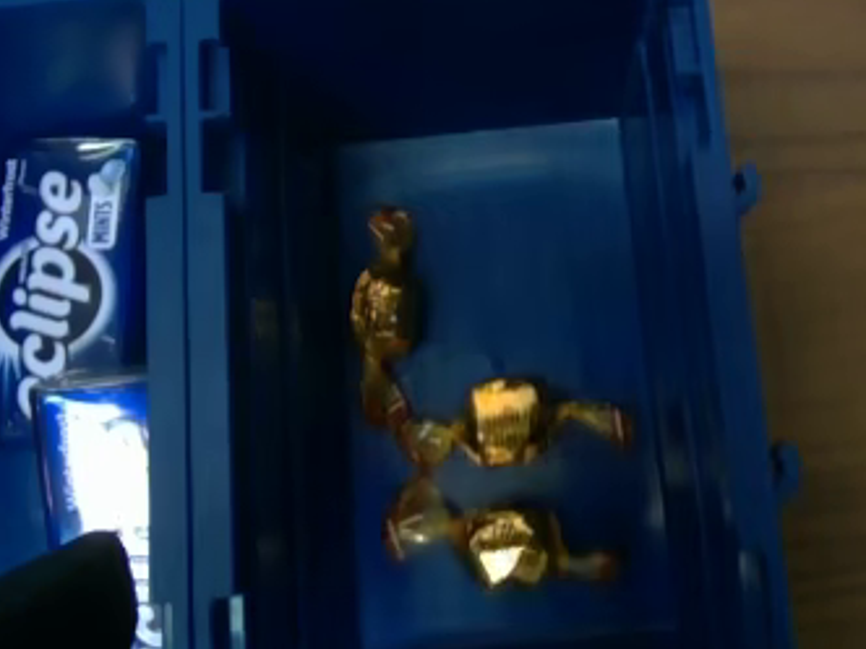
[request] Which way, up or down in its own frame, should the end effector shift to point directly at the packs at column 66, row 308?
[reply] Down
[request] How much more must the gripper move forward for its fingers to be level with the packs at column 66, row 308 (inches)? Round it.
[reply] 4 in
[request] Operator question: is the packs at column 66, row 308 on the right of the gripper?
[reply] No
